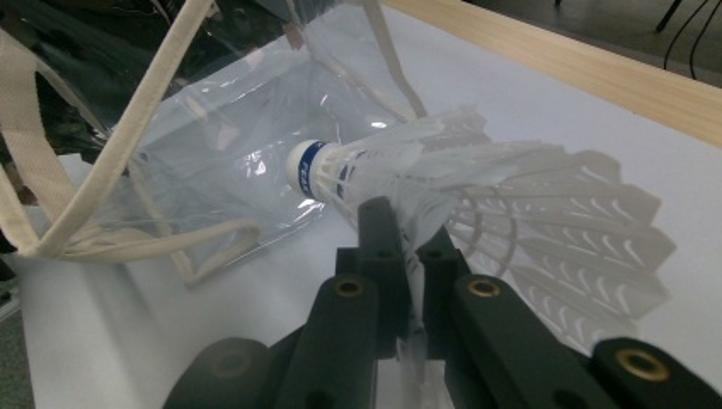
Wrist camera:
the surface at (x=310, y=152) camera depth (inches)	7
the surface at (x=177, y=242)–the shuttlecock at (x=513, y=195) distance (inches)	7
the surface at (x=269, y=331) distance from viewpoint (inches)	10
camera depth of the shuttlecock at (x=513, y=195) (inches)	6
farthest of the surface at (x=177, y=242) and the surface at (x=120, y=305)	surface at (x=120, y=305)
